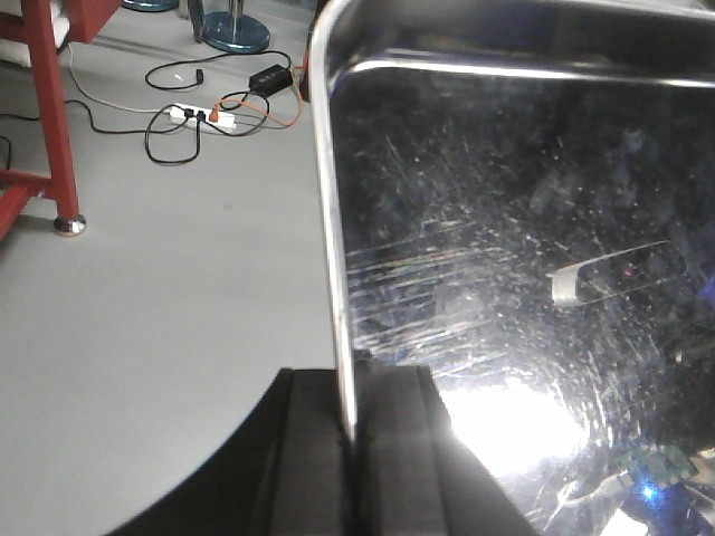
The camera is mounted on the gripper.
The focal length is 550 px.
If I'm looking through this camera, how far away is pixel (335, 441)? [centimetres] Answer: 9.2
Which of these two is further from the camera: pixel (469, 187), pixel (77, 306)? Answer: pixel (77, 306)
what depth is pixel (137, 194) at
[centimetres] Answer: 170.5
Measure the straight-line distance from pixel (668, 185) to pixel (335, 441). [centimetres] Answer: 19.1
